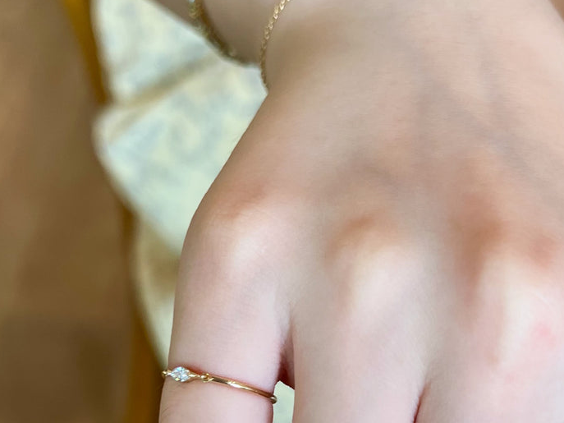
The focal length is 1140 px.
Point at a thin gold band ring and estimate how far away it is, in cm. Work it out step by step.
Location: (213, 380)
Edges: (163, 370), (277, 400)
Size in pixels = sqrt((277 - 163)^2 + (400 - 370)^2) = 118 px
Physical size: about 1.7 cm
Distance = focal length * physical size / size in pixels = 1140 * 1.7 / 118 = 16.4 cm
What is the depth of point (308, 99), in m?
0.167
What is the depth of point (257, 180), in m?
0.164
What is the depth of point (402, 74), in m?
0.168
